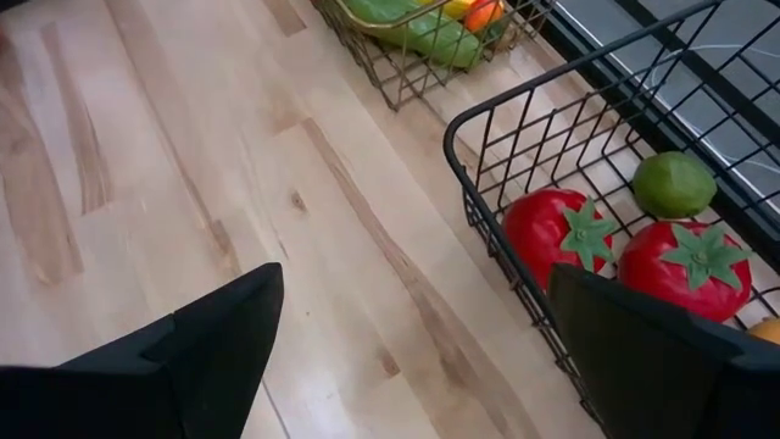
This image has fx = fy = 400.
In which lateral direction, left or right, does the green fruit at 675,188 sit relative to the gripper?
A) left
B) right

B)

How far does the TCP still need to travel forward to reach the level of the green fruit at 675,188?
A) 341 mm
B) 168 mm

B)

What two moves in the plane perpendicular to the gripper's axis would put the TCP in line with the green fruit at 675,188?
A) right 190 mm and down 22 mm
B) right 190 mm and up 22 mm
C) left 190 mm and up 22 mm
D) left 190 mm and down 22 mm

A)

